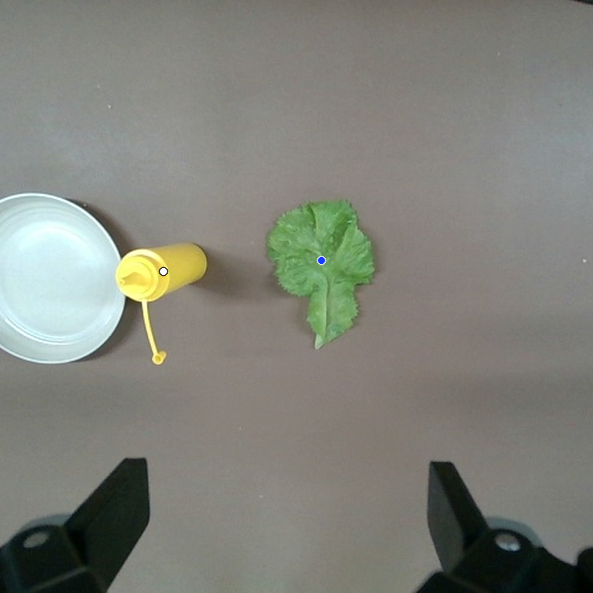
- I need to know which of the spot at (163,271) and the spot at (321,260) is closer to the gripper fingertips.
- The spot at (163,271)
